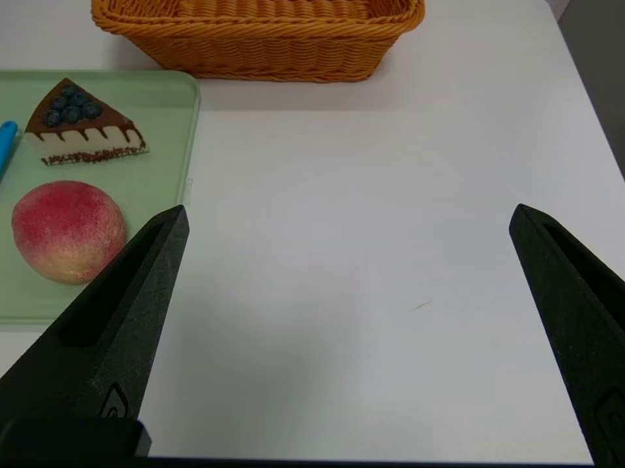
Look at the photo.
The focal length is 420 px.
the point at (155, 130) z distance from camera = 41 cm
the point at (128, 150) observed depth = 38 cm
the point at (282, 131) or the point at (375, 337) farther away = The point at (282, 131)
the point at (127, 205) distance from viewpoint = 37 cm
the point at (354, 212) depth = 37 cm
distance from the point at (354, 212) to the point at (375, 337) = 11 cm
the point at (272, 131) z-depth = 41 cm
